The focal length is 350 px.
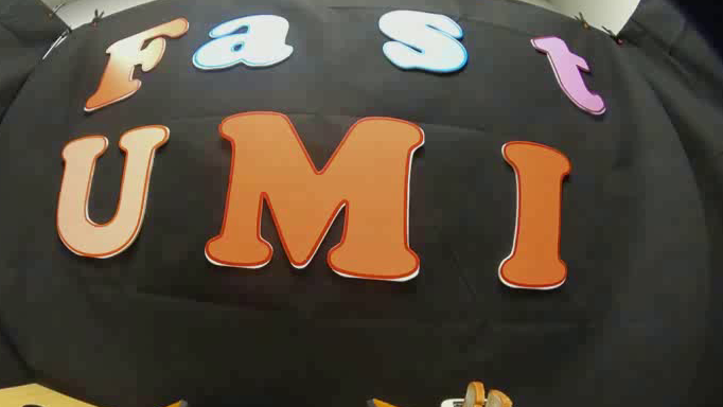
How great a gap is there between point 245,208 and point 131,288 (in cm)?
27.5

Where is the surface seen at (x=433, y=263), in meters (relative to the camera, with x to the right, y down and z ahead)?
(0.118, 0.104, 0.536)

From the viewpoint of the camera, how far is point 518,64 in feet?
2.281

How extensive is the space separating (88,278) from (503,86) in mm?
971

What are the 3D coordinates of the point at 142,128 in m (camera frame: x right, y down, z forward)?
(-0.441, -0.202, 0.596)

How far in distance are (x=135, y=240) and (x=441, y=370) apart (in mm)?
610

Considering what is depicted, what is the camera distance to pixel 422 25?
723 millimetres

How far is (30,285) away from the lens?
0.462 meters

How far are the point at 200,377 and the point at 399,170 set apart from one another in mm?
536

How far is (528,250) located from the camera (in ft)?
1.766

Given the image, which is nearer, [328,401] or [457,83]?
[328,401]

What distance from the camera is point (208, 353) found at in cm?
47.9

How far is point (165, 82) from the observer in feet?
2.137

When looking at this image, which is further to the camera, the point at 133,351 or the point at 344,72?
the point at 344,72

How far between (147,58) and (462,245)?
2.930 ft

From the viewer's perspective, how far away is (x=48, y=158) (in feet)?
1.895

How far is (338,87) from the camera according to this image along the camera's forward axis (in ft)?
2.095

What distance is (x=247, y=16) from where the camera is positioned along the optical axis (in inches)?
29.26

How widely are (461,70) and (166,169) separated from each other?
64.6 cm

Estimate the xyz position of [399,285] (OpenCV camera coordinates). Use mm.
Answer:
(63, 144, 523)
